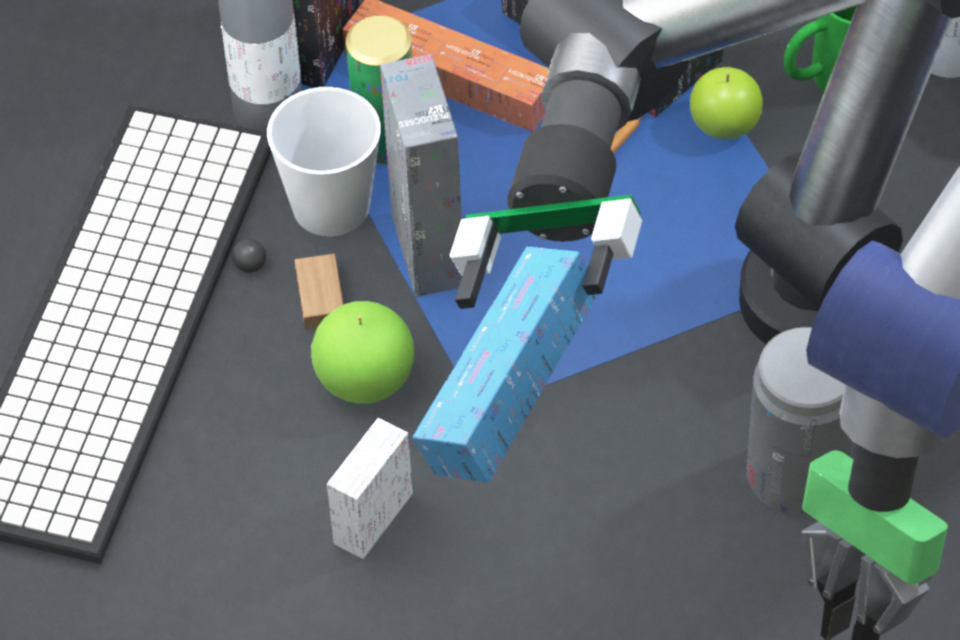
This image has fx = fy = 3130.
Give me the range from the camera to the box at pixel (505, 365).
[A] 0.7 metres
[B] 1.4 metres
[C] 2.1 metres
[D] 1.0 metres
Answer: C
Give me the range from the camera to the block at pixel (318, 288).
[A] 1.4 metres
[B] 2.5 metres
Answer: B
Give me the range from the camera to the spot at pixel (87, 626).
[A] 2.4 metres
[B] 3.8 metres
Answer: A
Give me the range from the camera to the keyboard at pixel (119, 326).
[A] 2.5 metres
[B] 1.6 metres
Answer: A
Give me the range from the camera to the spot at pixel (737, 107).
[A] 11.8 metres
[B] 2.6 metres
[C] 5.5 metres
Answer: B
